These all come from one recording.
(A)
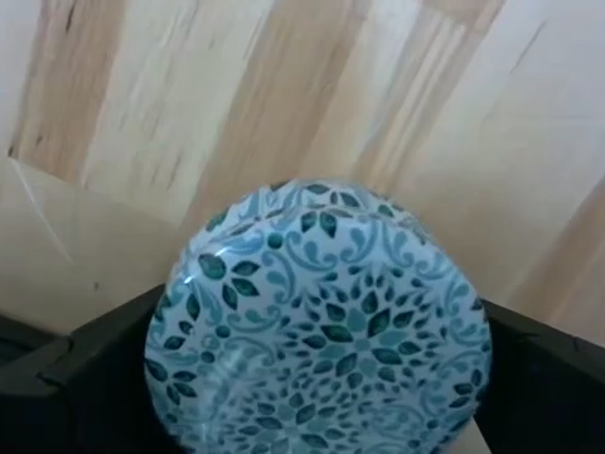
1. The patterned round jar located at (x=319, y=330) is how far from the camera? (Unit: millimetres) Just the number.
70
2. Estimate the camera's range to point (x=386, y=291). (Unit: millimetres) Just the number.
69
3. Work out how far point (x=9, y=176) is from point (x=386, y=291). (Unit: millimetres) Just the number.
95
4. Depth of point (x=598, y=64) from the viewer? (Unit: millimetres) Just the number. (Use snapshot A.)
110
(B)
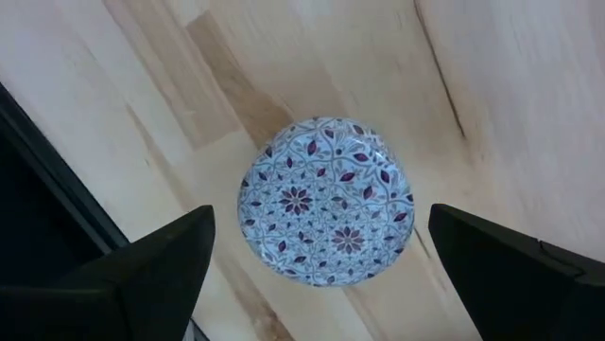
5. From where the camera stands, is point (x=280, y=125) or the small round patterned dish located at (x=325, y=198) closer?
small round patterned dish located at (x=325, y=198)
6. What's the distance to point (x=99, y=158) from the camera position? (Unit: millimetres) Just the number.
156
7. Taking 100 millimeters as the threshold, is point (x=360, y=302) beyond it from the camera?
Yep.
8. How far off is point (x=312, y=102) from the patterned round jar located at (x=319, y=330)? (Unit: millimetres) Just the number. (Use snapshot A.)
58
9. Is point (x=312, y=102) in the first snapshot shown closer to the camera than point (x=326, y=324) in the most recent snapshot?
Yep.
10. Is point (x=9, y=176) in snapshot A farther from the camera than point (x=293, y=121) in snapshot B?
Nope.
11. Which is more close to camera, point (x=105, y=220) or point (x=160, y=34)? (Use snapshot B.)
point (x=160, y=34)
